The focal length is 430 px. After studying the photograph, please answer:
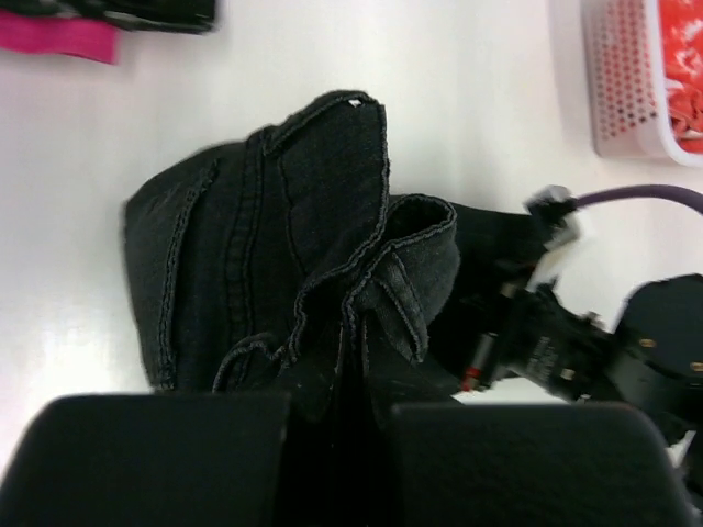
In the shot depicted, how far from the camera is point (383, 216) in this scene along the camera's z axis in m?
0.16

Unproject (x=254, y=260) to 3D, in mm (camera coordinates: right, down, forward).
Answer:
(-49, -2, 206)

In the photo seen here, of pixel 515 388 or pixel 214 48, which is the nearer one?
pixel 214 48

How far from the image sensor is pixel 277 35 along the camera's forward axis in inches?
14.66

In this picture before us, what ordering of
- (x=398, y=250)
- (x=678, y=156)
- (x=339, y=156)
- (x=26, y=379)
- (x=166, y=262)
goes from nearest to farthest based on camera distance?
(x=398, y=250), (x=339, y=156), (x=166, y=262), (x=26, y=379), (x=678, y=156)

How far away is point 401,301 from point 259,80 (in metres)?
0.29

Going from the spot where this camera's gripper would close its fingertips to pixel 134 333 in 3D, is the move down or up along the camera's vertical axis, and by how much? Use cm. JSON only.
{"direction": "down", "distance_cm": 3.1}

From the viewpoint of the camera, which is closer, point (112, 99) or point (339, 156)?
point (339, 156)

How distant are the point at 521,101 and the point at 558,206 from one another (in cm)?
24.9

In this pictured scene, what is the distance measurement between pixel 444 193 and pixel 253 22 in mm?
231

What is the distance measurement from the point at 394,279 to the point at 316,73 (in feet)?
0.99

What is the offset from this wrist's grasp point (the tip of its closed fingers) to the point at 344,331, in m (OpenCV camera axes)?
(-0.002, 0.000, -0.024)

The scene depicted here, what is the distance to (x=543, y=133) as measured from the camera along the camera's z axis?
1.604 feet

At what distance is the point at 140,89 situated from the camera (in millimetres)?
326

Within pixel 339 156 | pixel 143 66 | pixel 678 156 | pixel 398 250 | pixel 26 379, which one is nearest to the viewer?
pixel 398 250

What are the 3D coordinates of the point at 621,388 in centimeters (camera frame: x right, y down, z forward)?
(15.1, 7.0, 24.5)

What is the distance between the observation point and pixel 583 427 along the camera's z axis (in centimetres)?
3.3

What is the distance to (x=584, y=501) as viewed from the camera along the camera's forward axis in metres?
0.03

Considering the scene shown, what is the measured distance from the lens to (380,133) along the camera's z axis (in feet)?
0.56

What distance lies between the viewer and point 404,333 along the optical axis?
14.8cm

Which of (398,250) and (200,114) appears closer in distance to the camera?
(398,250)

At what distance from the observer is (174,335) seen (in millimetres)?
218

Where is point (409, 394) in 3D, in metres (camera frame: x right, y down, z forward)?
(0.010, 0.024, 0.080)

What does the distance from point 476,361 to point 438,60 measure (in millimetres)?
306

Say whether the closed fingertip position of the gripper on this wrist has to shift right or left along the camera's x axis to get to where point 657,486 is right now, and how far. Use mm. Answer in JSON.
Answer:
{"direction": "right", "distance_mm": 23}

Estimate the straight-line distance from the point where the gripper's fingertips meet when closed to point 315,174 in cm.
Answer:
7.3

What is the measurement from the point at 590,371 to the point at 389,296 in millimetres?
200
